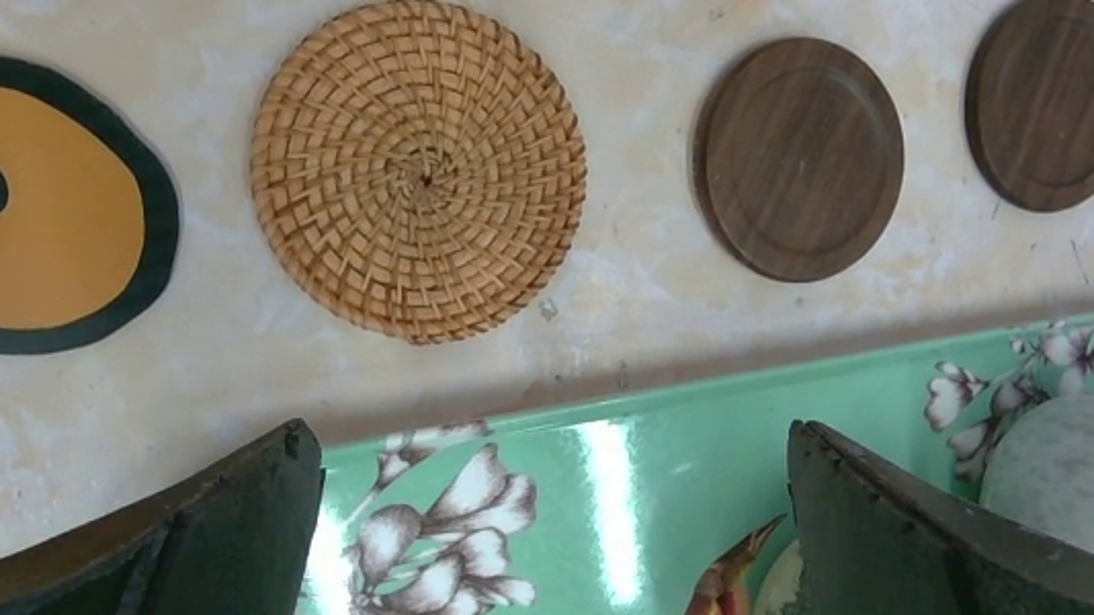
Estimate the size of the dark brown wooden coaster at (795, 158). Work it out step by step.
Real span ≈ 9.0 cm
Opposite edges: (800, 37), (800, 281)
Span in pixels = 281 - 37 = 244 px
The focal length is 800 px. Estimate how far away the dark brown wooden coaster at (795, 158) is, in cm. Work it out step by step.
Distance = focal length · real span / span in pixels = 800 · 9.0 / 244 = 29.5 cm
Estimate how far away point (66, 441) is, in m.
0.238
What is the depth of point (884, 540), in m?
0.104
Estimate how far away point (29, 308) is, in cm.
22.8
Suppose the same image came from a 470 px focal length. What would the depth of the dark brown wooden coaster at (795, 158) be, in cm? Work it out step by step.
Distance = focal length · real span / span in pixels = 470 · 9.0 / 244 = 17.3 cm
